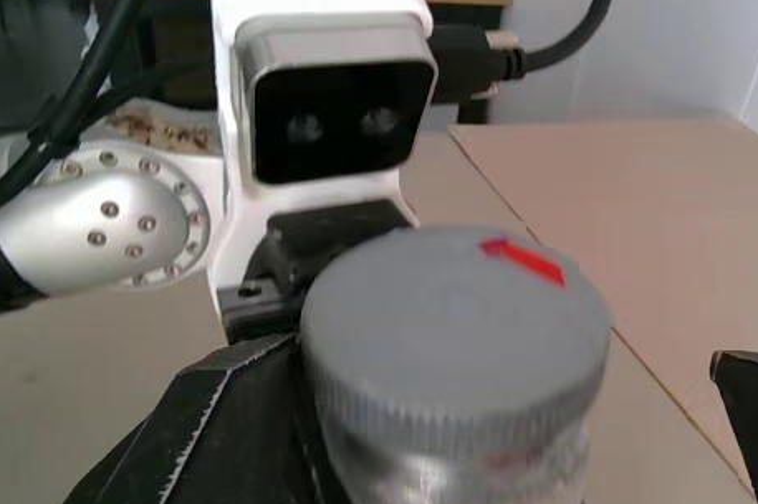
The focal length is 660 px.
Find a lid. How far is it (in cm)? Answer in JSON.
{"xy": [454, 331], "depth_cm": 9.9}
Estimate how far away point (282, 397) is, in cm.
9.0
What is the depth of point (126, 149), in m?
0.21
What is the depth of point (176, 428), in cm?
6.7
